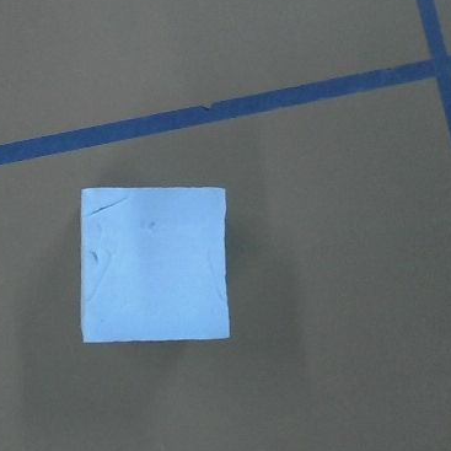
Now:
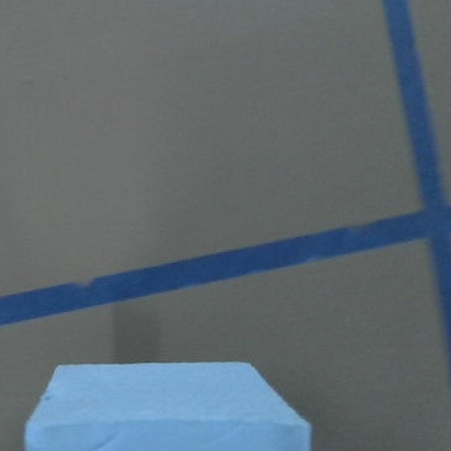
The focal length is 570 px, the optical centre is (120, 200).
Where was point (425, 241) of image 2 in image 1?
[435, 79]
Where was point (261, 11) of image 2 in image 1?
out of view
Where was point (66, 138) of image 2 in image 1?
[187, 14]
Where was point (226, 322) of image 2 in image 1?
[302, 136]
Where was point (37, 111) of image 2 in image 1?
out of view
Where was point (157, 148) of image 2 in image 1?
[249, 19]
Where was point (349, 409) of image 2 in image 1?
[388, 193]
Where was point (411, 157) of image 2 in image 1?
[421, 23]
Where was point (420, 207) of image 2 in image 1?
[430, 56]
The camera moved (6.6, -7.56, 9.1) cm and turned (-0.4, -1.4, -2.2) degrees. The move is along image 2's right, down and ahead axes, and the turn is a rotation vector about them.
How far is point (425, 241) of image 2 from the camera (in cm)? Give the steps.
In image 1: (435, 79)
Lens distortion: small
With the camera's turn undone = (435, 79) rotated by (0.4, 1.4, 2.2) degrees = (458, 86)
Disparity in y = 86 - 241 = -155 px
Pixels from centre = 86 - 200 = -114 px
Depth = (focal length * move down - pixels from centre * move ahead) / disparity = (570 * (-7.56) - (-114) * 9.1) / (-155) = (-4309.2 - (-1037.4)) / (-155) = -3271.8 / (-155) = 21.1 cm
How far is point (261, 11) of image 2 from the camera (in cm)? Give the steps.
In image 1: out of view, so can't triangulate
Estimated depth ~ 21.4 cm
